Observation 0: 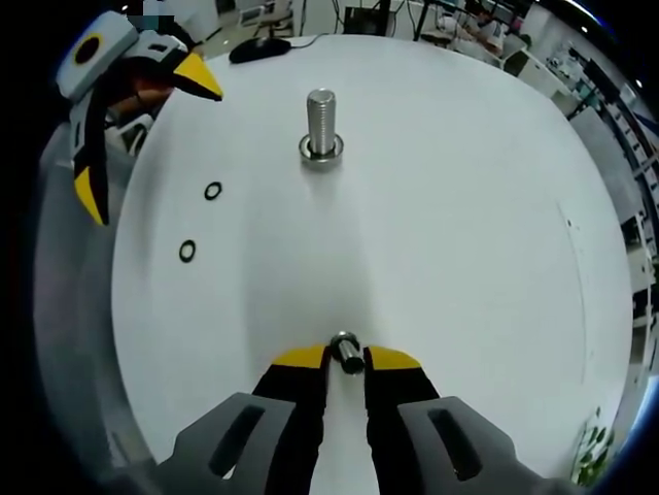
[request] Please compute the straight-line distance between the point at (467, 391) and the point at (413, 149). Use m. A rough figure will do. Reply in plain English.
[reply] I get 0.22 meters.
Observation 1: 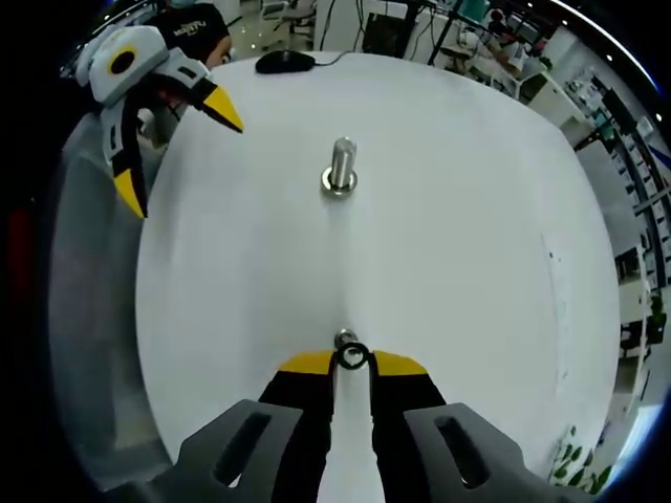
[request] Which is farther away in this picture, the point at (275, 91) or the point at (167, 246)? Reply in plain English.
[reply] The point at (275, 91), I'd say.
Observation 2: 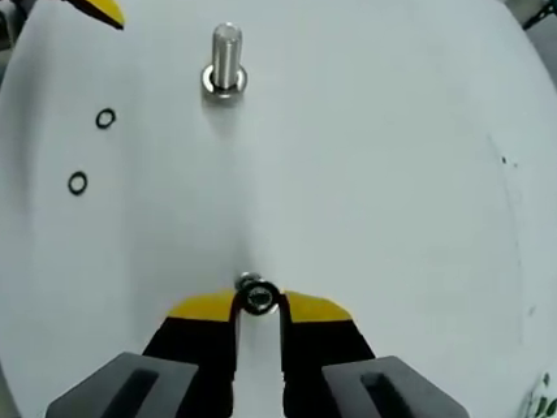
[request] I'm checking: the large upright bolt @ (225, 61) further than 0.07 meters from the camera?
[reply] yes
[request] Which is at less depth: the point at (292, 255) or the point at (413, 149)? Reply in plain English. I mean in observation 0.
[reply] The point at (292, 255) is nearer.
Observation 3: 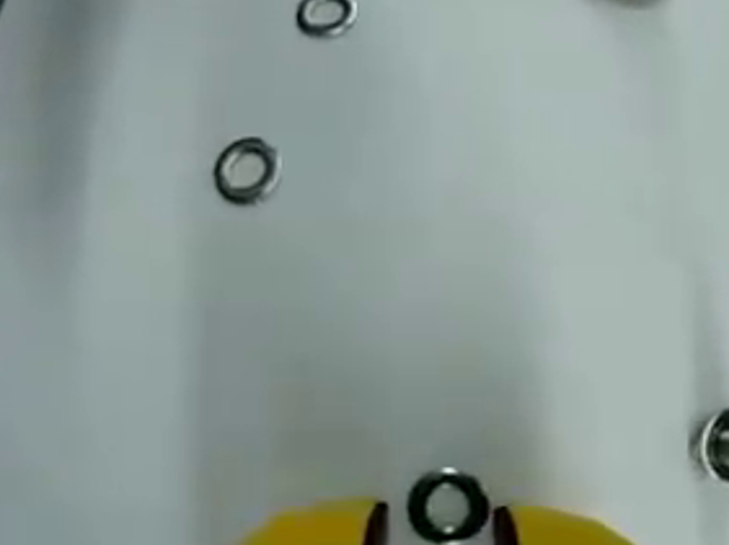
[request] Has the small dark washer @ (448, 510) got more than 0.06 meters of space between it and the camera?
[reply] yes
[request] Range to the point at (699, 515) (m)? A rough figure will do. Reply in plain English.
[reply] Roughly 0.11 meters.
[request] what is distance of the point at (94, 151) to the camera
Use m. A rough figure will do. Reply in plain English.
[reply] I'd say 0.16 meters.
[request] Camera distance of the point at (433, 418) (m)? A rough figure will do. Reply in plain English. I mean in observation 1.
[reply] 0.05 meters from the camera.
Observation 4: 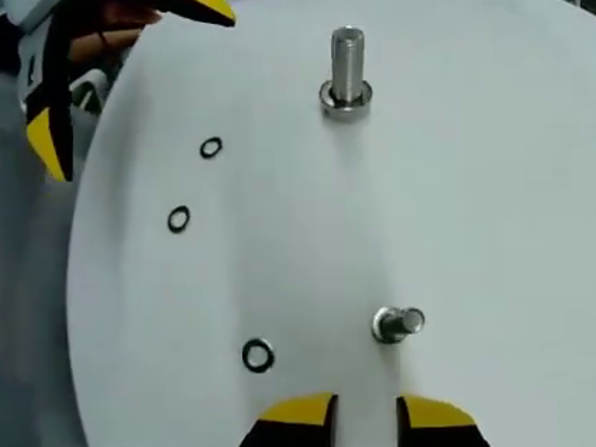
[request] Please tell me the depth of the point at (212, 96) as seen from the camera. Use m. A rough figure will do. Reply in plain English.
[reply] Roughly 0.23 meters from the viewpoint.
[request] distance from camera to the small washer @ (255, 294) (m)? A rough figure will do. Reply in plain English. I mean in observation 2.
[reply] 0.13 meters or so.
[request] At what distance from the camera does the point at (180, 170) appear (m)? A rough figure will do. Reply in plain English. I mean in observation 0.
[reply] 0.17 meters, roughly.
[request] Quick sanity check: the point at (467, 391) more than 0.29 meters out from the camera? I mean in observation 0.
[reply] no
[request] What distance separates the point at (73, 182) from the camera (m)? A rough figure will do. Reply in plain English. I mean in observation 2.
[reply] Approximately 0.17 meters.
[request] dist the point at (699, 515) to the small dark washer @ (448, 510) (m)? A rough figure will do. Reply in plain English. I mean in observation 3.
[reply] Roughly 0.07 meters in a straight line.
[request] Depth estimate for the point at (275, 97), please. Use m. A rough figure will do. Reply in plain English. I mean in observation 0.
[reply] It's roughly 0.20 meters from the lens.
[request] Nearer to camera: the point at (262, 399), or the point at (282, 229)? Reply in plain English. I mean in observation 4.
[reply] The point at (262, 399), I think.
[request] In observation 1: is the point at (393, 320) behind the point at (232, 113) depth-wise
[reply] yes
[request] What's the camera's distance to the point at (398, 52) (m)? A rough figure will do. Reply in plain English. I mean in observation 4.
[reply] 0.23 meters from the camera.
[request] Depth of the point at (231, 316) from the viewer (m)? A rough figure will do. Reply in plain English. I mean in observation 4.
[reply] It's about 0.16 meters away.
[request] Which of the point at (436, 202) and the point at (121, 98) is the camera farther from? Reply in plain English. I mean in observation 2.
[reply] the point at (436, 202)
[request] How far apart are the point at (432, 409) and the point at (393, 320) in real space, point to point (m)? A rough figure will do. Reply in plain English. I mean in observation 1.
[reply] Around 0.14 meters.
